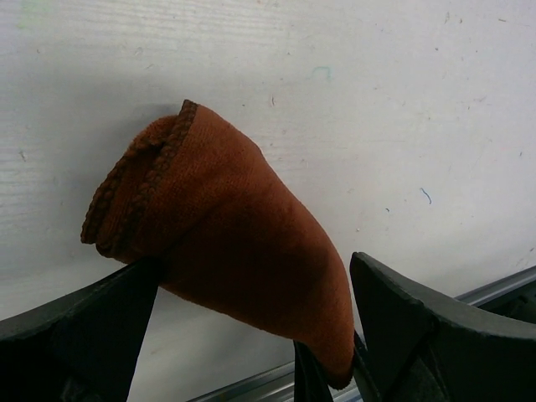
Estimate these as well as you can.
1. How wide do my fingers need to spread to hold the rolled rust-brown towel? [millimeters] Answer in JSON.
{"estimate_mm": 63}
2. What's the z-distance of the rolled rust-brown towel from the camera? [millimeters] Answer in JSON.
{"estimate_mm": 130}
